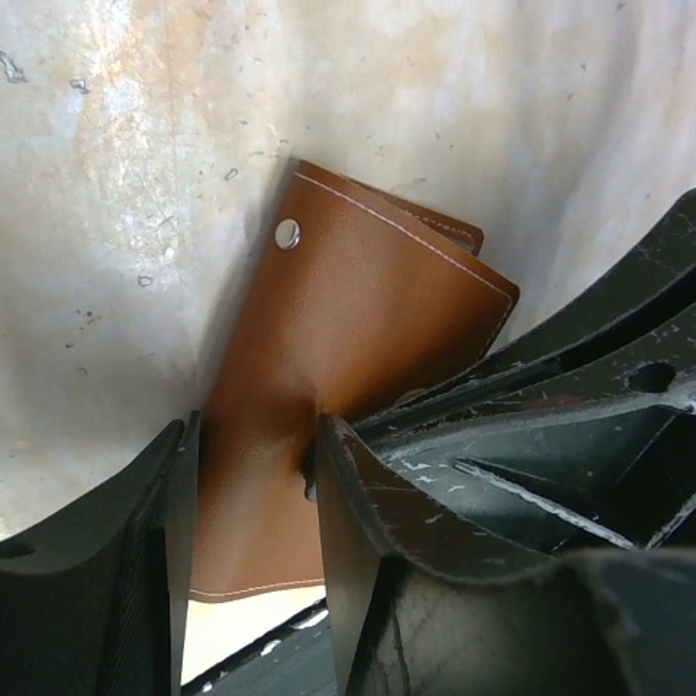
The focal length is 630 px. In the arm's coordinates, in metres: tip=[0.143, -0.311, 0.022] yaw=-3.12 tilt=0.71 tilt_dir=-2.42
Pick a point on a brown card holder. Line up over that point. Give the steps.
Brown card holder: at (374, 311)
Going straight down, the gripper lands at: (255, 429)
Gap right in the picture ≈ 0.031 m
Gap up in the picture ≈ 0.025 m
Picture right, in the arm's axes = (cos(yaw), sin(yaw)) = (cos(-3.12), sin(-3.12)) = (-1.000, -0.022)
Picture up, in the arm's axes = (-sin(yaw), cos(yaw)) = (0.022, -1.000)
Move = gap right × picture right + gap up × picture up = 0.031 × (-1.000, -0.022) + 0.025 × (0.022, -1.000) = (-0.030, -0.026) m
Target = tip + move = (0.143, -0.311) + (-0.030, -0.026) = (0.113, -0.337) m
Length of the move = √((-0.030)² + (-0.026)²) = 0.040 m
Lined up to begin with (within 0.02 m)? 0.040 ≥ 0.02, so no
